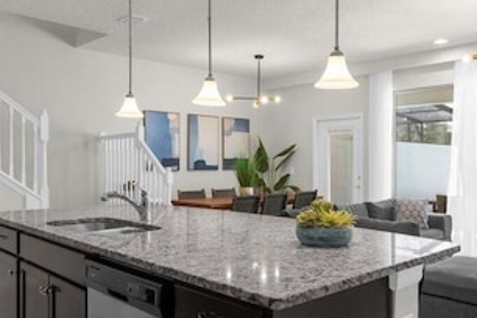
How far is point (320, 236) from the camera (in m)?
1.895
